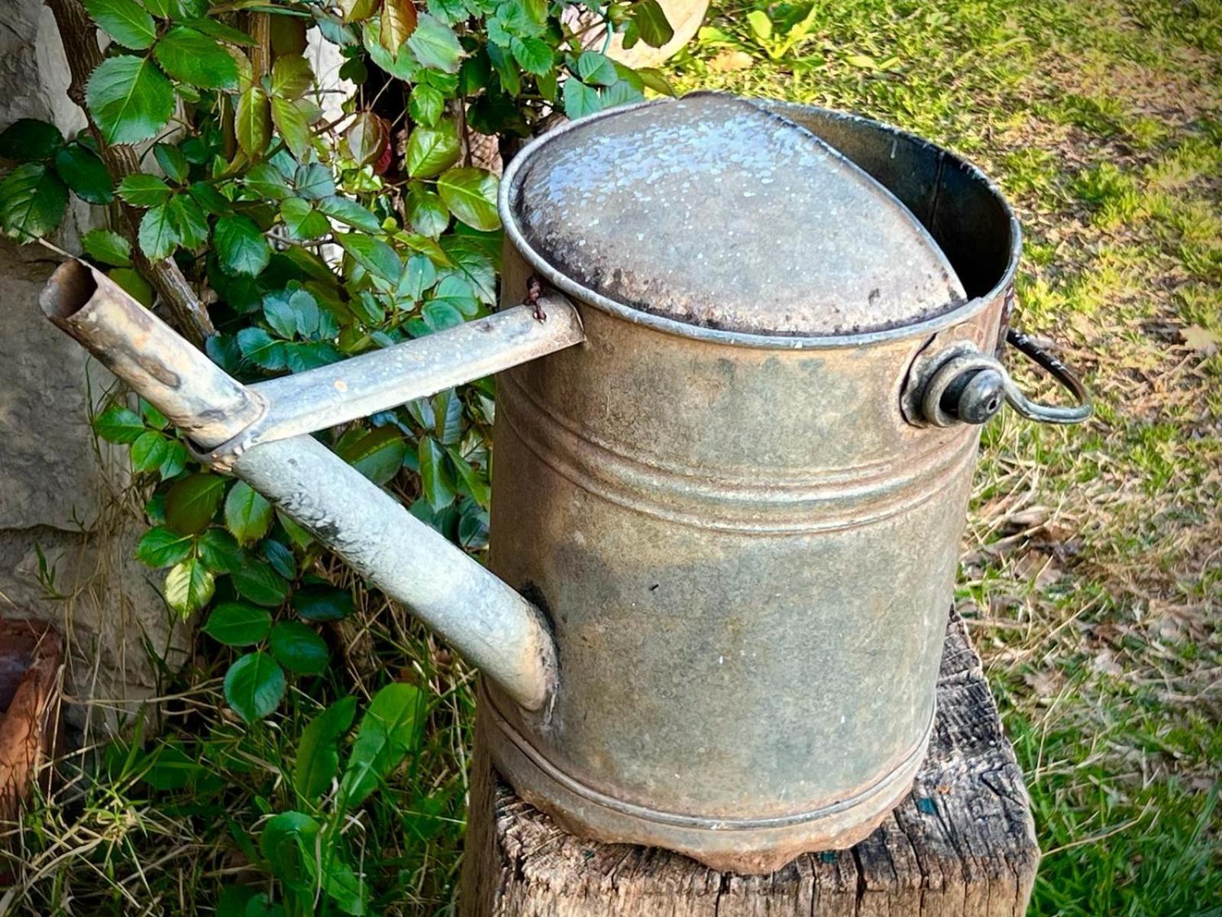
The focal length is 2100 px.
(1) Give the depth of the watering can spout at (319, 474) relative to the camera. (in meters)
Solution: 0.872
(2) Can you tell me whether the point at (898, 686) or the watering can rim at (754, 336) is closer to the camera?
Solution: watering can rim at (754, 336)
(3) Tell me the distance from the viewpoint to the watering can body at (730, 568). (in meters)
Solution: 0.936
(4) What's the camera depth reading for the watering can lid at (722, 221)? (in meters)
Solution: 0.908
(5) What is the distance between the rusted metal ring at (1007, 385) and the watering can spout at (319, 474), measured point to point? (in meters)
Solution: 0.295
